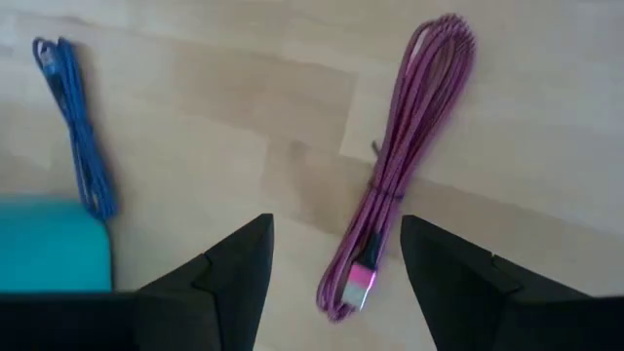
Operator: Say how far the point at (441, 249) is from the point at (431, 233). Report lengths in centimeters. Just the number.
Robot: 1
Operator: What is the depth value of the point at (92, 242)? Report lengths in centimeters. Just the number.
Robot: 26
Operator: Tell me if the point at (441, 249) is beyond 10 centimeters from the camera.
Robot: no
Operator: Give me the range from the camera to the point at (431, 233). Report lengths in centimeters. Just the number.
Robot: 9
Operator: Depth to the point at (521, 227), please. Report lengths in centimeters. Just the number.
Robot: 15
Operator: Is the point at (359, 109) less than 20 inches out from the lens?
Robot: yes
